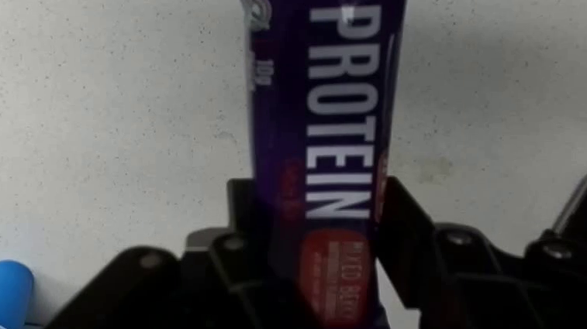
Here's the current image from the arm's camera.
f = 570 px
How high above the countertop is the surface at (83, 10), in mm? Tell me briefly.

Its height is 0 millimetres.

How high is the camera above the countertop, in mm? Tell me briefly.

It's 553 millimetres up.

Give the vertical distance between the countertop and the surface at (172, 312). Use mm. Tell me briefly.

It's 467 millimetres up.

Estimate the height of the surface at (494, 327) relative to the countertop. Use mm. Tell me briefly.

It's 489 millimetres up.

